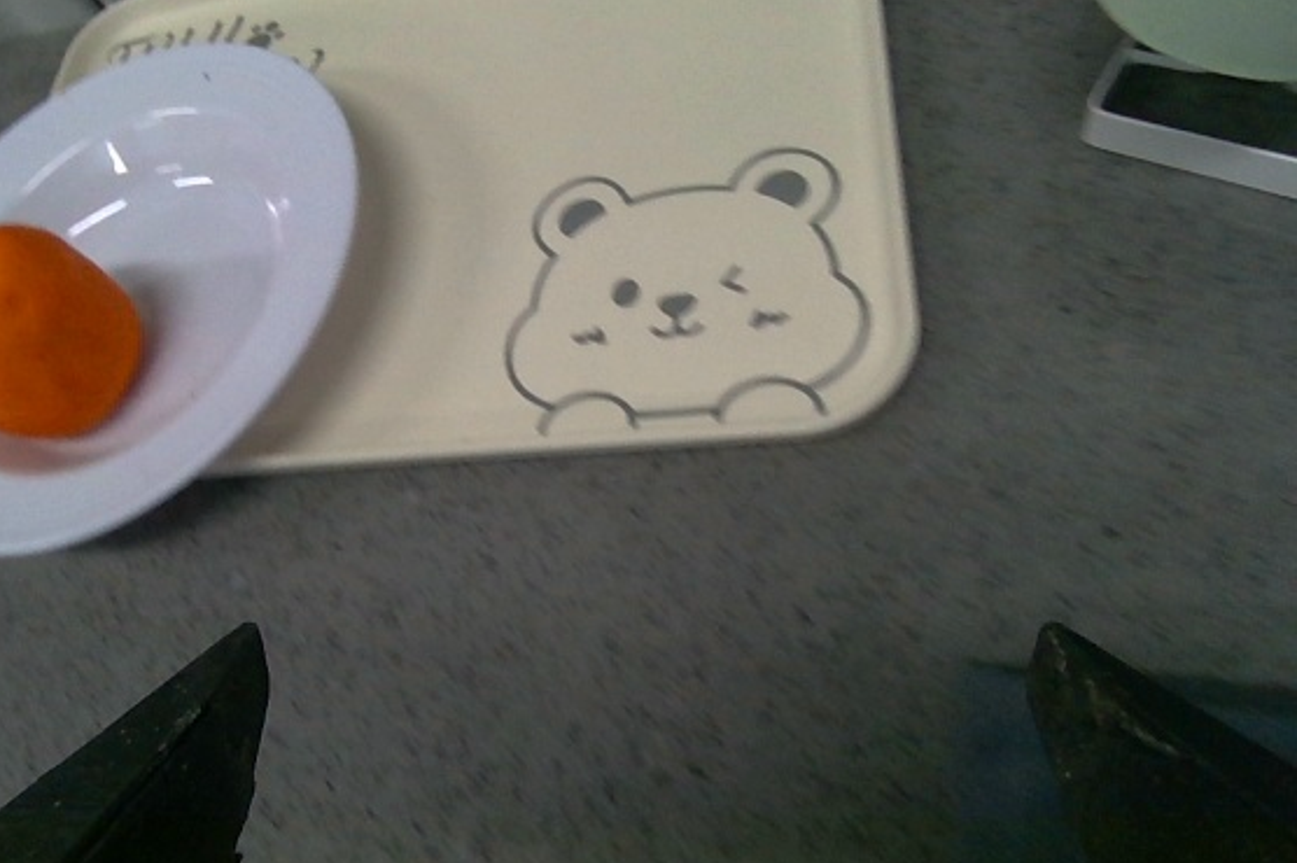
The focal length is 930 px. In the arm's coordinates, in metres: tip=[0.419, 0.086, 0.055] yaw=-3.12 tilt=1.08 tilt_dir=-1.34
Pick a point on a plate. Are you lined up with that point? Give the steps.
Plate: pixel (194, 171)
Spot straight below the gripper: (807, 829)
Gap right in the picture: about -0.222 m
Gap up in the picture: about 0.267 m
Picture right, in the arm's axes = (cos(yaw), sin(yaw)) = (cos(-3.12), sin(-3.12)) = (-1.000, -0.022)
Picture up, in the arm's axes = (-sin(yaw), cos(yaw)) = (0.022, -1.000)
Move = gap right * picture right + gap up * picture up = -0.222 * (-1.000, -0.022) + 0.267 * (0.022, -1.000) = (0.228, -0.262) m
Goal = tip + move = (0.419, 0.086) + (0.228, -0.262) = (0.647, -0.176) m
Length of the move = sqrt(0.228^2 + (-0.262)^2) = 0.347 m
Lined up (within 0.02 m)? 0.347 >= 0.02, so no
